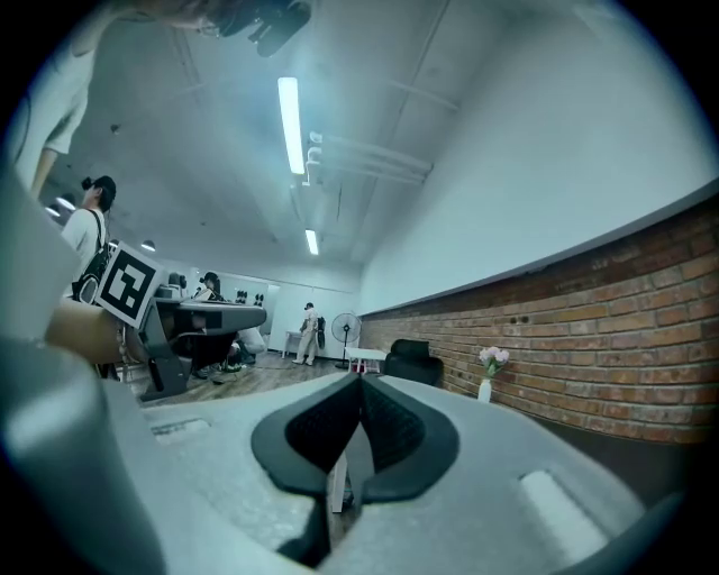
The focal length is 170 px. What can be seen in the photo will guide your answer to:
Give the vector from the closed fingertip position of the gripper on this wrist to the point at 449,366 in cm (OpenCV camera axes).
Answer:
(66.9, 53.7, 102.0)

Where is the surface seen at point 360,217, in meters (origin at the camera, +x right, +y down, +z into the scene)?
(-0.036, -1.384, 3.148)

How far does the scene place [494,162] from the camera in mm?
725

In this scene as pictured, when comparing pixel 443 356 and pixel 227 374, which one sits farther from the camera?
pixel 227 374

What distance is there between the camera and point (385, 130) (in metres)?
1.472

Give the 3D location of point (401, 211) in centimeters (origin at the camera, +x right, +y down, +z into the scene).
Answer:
(60.3, -116.8, 241.1)

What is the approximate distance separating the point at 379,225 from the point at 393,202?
720 millimetres

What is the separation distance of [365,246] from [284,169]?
2568 mm

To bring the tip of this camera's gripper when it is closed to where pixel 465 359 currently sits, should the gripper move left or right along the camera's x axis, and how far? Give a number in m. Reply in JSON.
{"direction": "right", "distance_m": 0.710}

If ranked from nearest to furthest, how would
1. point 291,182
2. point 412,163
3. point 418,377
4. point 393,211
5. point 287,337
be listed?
point 418,377 → point 412,163 → point 291,182 → point 393,211 → point 287,337

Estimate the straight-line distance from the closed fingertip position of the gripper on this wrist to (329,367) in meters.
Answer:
4.310

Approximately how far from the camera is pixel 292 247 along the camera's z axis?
4929 millimetres

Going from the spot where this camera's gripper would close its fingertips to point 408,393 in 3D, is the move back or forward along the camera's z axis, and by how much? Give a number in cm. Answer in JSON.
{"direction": "back", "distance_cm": 2.4}

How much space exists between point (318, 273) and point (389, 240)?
2847mm

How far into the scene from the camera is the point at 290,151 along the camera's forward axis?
1.513 meters

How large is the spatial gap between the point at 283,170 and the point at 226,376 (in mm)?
3325

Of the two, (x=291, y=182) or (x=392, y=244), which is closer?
(x=291, y=182)

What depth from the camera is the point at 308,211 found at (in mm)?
2715

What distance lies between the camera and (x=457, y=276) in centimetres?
105.0

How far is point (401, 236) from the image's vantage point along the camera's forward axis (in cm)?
228.0

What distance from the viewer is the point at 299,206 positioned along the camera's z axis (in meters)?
2.491

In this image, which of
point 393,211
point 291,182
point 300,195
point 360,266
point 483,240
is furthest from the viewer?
point 360,266

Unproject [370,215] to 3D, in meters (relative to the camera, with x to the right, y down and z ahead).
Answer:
(0.155, -1.377, 3.026)

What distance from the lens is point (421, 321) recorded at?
1689 millimetres

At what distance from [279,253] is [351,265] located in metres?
2.275

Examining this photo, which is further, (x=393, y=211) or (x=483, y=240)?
(x=393, y=211)

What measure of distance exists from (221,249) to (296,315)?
2931 millimetres
